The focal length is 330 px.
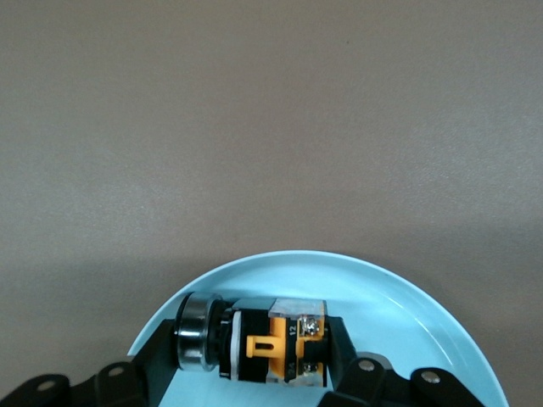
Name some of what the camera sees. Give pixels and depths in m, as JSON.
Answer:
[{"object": "orange switch", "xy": [269, 349], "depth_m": 0.127}]

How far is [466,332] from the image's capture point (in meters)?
0.144

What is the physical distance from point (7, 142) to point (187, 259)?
5.13 inches

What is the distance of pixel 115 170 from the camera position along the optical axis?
0.184 metres

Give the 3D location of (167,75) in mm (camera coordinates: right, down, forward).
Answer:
(-60, -74, 184)

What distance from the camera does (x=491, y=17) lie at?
0.168 m

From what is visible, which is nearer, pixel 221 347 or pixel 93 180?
pixel 221 347

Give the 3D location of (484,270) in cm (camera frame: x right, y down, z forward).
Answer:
(10.3, 3.1, 16.1)

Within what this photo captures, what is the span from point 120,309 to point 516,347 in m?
0.202

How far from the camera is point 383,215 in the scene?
167 millimetres

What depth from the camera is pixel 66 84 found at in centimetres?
19.1

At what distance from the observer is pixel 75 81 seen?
0.190 meters

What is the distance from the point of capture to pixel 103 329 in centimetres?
17.8

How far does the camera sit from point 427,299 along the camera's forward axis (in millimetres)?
149

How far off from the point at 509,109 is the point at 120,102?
0.681 feet

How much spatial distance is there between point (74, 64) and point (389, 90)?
0.590 feet

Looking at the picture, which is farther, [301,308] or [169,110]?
[169,110]

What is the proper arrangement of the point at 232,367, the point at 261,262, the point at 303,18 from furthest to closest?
the point at 303,18
the point at 261,262
the point at 232,367
